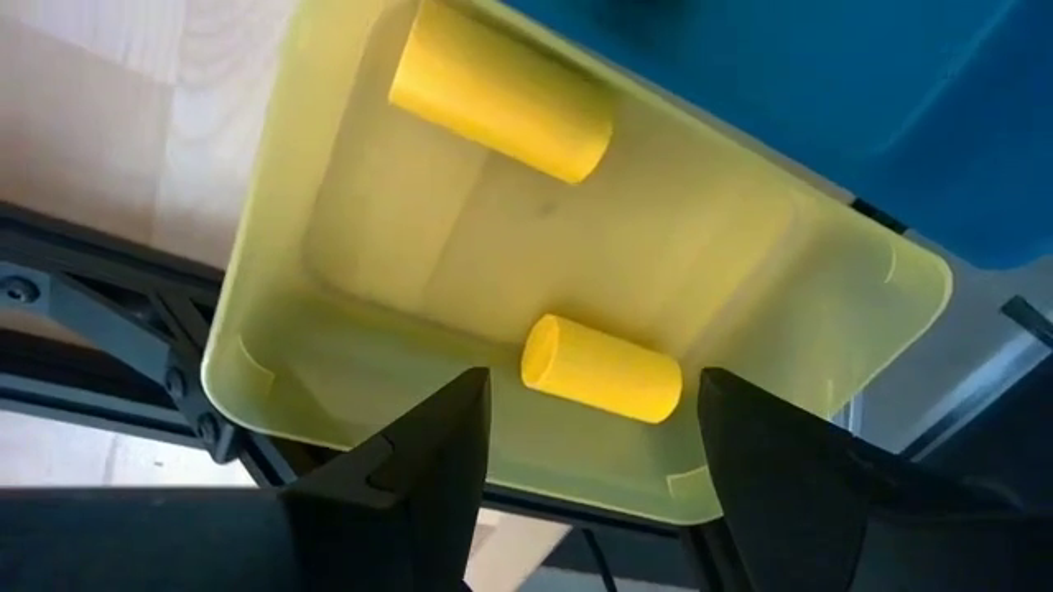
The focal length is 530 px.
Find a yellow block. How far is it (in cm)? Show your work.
Pixel: (477, 81)
Edges: (404, 48), (609, 139)
Span in pixels = √((609 - 404)² + (139 - 48)²) = 224 px
True span ≈ 6.0 cm
Distance from the camera = focal length · true span / span in pixels = 530 · 6.0 / 224 = 14.2 cm
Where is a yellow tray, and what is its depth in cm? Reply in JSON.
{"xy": [418, 244], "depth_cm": 19.7}
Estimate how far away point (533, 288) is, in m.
0.215
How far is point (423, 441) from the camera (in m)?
0.071
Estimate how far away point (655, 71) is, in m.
0.172
